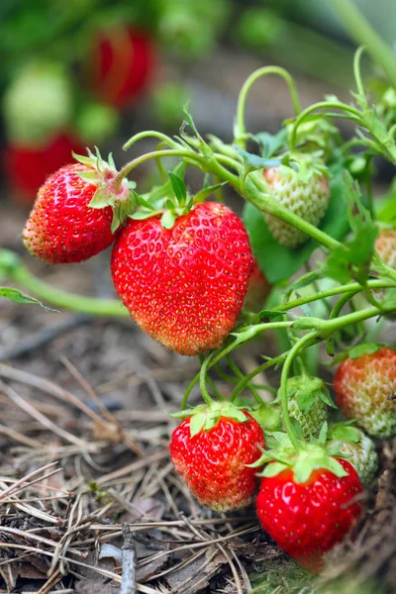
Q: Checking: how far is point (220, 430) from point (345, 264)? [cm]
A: Approx. 5.9 cm.
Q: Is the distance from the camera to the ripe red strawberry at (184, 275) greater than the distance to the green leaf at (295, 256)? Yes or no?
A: No.
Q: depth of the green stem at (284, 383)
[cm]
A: Approx. 27.5 cm.
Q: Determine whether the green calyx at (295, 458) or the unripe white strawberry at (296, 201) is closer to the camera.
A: The green calyx.
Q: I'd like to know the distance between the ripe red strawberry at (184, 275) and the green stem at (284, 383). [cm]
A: Approx. 4.2 cm.
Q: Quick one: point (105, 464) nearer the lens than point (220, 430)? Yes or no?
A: No.
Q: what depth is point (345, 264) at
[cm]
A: Approx. 26.5 cm.
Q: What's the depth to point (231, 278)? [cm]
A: Approx. 28.9 cm.
